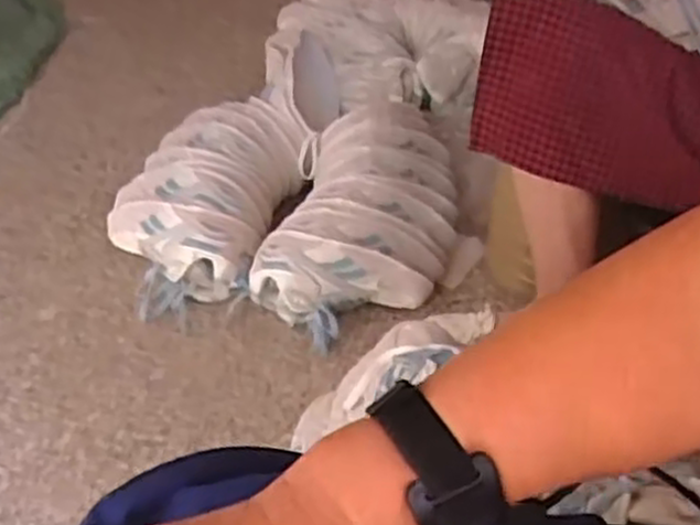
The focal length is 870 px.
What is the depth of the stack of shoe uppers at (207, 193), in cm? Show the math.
Edges: (267, 101), (140, 318)
Real span ≈ 34.5 cm
Span in the image = √((267 - 140)² + (318 - 101)²) = 251 px
Depth = focal length · real span / span in the image = 870 · 34.5 / 251 = 119.6 cm
